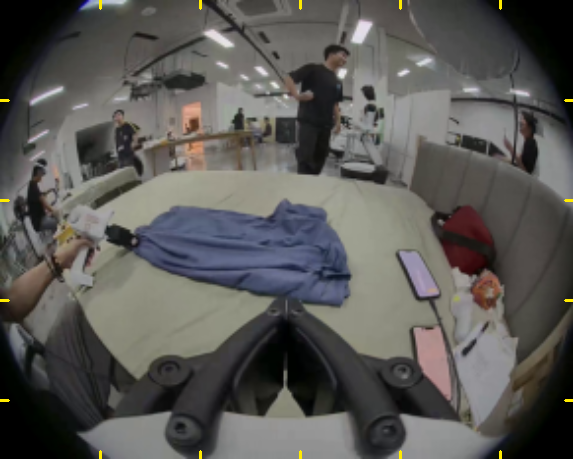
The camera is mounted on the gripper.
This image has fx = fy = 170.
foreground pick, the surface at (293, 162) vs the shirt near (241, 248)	The shirt near (241, 248)
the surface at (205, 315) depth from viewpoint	25.0 cm
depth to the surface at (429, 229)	49.8 cm
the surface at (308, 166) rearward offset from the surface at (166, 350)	141.1 cm
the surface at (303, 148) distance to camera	150.4 cm
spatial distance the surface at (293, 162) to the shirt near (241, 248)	375.5 cm
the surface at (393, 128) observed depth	279.7 cm
